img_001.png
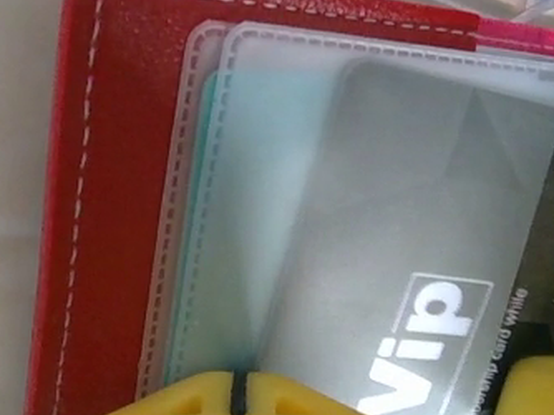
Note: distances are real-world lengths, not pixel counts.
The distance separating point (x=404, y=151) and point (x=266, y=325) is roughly 1.2 inches.
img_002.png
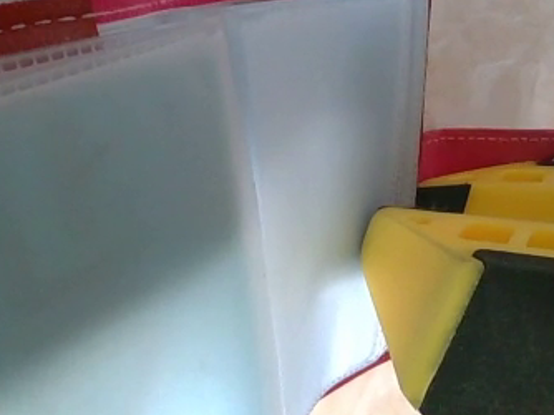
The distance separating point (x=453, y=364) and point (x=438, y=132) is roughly 2.8 inches.
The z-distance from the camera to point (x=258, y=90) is 4.6 inches.
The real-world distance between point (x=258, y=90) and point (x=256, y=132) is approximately 0.3 inches.
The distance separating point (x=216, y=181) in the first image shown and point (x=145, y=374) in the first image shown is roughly 1.1 inches.
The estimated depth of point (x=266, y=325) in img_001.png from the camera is 3.7 inches.
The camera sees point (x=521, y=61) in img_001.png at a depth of 3.7 inches.
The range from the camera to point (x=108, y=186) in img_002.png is 3.6 inches.
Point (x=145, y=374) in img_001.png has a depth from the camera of 3.5 inches.
